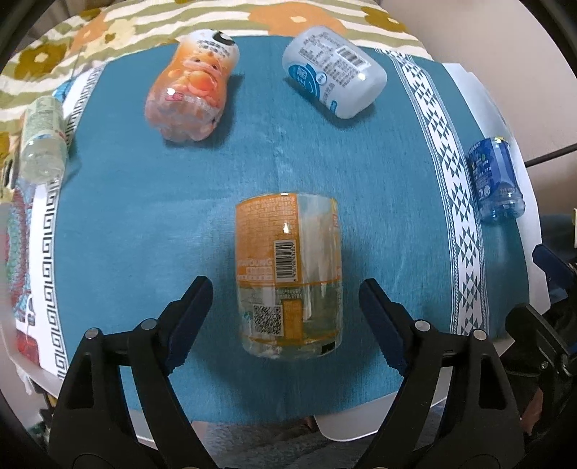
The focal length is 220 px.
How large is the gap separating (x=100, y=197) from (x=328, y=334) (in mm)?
203

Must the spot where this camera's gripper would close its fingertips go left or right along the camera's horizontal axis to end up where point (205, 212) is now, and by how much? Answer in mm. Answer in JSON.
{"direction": "left", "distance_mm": 59}

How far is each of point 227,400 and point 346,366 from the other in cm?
9.7

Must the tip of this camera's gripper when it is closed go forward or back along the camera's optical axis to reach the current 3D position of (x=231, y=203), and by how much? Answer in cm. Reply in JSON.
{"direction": "forward", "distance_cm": 2.7}

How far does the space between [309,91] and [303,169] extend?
7.4 centimetres

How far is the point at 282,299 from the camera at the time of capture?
0.303 ft

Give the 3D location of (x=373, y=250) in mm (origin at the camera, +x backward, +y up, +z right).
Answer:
(-164, -23, 68)

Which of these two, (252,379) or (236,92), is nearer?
(252,379)

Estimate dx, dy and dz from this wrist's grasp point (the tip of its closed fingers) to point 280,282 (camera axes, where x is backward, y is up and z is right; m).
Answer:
(0.037, 0.009, -0.003)

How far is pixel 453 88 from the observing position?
0.774ft

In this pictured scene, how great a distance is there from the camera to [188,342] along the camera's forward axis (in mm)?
74

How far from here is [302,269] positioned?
0.095m

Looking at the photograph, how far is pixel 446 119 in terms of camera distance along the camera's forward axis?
212 millimetres

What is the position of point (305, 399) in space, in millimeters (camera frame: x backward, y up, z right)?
(-133, -138, 15)

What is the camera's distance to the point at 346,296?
154mm

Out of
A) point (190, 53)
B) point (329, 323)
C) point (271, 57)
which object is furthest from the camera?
point (271, 57)

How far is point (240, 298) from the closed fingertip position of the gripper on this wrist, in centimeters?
3.5

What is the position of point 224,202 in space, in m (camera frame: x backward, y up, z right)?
(-0.157, 0.014, -0.045)

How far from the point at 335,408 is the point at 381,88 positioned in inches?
10.77

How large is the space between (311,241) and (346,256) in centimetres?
7.2

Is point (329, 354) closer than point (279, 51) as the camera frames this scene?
Yes

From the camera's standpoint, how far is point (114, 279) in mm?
133

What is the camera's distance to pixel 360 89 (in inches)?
5.40

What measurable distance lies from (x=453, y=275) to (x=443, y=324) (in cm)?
5.0

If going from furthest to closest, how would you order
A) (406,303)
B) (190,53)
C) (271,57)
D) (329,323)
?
1. (271,57)
2. (406,303)
3. (190,53)
4. (329,323)

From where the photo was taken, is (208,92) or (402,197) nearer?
(208,92)

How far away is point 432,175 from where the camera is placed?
0.188 m
